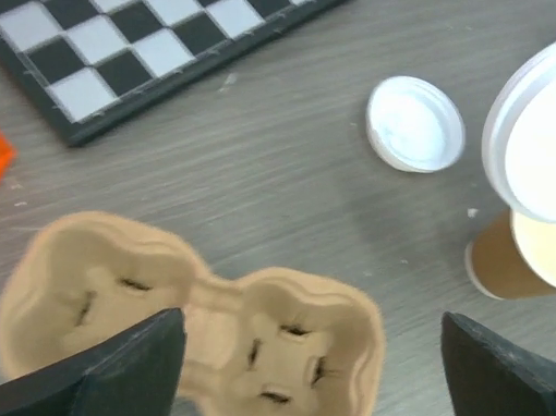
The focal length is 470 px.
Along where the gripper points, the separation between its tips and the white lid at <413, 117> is 28.8 cm.
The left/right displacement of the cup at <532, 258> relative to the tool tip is 14.2 cm to the right.
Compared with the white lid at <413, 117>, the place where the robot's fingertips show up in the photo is lower.
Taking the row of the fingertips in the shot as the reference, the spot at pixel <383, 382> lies below it.
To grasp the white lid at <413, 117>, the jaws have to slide right.
